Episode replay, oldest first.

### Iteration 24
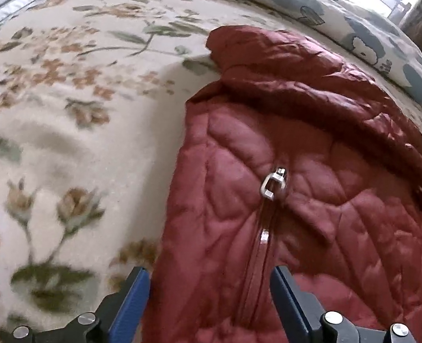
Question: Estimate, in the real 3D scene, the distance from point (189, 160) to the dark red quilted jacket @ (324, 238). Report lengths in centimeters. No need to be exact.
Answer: About 11 cm


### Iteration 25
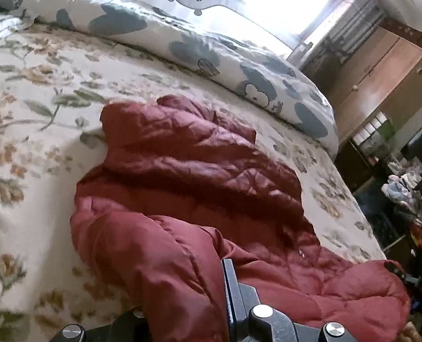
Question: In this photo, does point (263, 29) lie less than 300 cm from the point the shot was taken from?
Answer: Yep

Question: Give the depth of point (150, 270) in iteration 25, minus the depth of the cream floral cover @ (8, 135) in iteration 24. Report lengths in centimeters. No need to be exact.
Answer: -9 cm

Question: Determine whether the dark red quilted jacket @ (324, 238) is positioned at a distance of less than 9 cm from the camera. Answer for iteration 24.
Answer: Nope

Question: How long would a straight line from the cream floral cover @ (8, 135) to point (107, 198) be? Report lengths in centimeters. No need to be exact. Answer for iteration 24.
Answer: About 13 cm

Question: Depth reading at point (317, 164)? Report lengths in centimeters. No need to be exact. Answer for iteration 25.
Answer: About 91 cm

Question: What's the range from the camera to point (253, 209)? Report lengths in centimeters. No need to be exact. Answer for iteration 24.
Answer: About 16 cm

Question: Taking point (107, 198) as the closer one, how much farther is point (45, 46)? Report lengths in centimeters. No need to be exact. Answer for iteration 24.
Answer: About 11 cm

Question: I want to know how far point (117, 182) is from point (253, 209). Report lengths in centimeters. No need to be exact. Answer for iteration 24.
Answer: About 11 cm

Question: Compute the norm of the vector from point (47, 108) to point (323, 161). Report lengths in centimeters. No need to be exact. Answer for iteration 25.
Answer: About 103 cm

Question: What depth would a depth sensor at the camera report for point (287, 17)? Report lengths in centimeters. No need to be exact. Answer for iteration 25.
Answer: About 161 cm

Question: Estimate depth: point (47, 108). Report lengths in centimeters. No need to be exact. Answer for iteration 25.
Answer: About 35 cm

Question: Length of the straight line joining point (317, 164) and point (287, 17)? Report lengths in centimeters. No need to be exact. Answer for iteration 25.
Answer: About 146 cm

